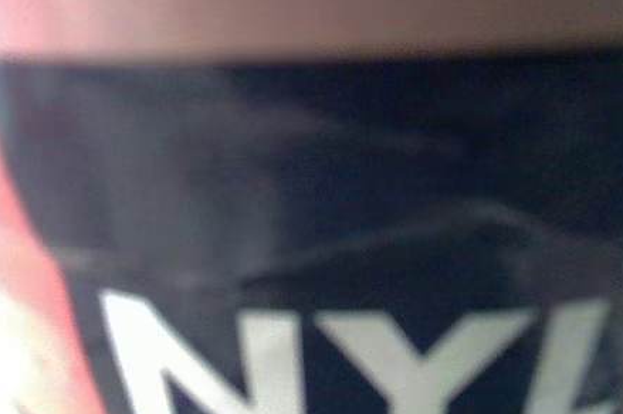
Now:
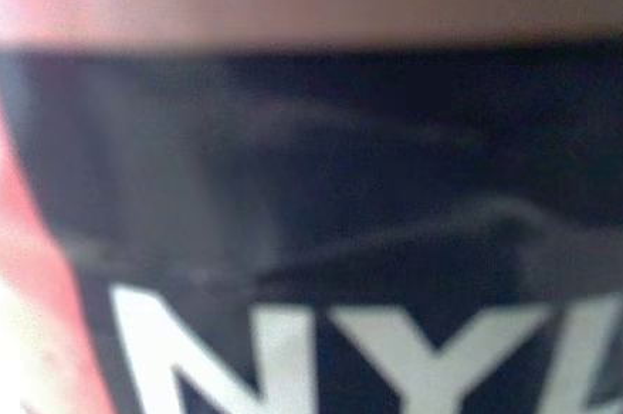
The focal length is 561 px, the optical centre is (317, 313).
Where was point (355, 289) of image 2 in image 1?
moved
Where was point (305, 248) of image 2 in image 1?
moved
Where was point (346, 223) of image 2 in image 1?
moved
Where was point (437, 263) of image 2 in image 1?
moved
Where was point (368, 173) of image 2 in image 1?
moved
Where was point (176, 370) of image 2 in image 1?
moved
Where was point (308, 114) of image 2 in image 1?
moved
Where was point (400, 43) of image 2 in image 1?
moved
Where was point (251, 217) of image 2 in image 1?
moved
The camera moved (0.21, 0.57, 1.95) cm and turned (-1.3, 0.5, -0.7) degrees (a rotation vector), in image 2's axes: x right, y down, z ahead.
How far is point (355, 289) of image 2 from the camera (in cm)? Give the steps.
Match in image 1: it moved, so can't triangulate
Depth ≈ 3.8 cm
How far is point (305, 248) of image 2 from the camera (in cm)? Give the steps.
Match in image 1: it moved, so can't triangulate
Depth ≈ 3.7 cm
